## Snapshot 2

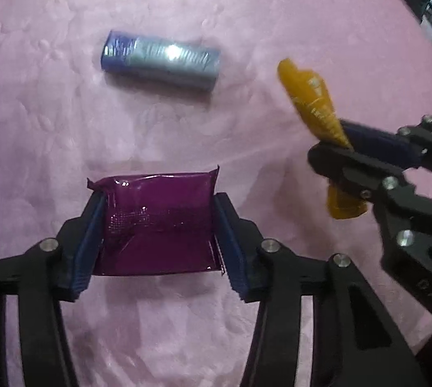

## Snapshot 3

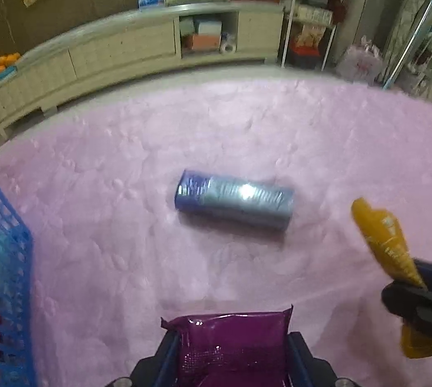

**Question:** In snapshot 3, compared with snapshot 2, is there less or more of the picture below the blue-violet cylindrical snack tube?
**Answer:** less

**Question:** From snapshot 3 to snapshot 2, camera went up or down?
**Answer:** down

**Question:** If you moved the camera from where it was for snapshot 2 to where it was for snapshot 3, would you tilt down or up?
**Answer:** up

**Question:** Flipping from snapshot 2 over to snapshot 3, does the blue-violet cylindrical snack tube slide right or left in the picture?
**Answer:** right

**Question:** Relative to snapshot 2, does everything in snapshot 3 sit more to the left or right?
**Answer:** right

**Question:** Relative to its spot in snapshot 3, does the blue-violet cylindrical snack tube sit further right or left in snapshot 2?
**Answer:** left

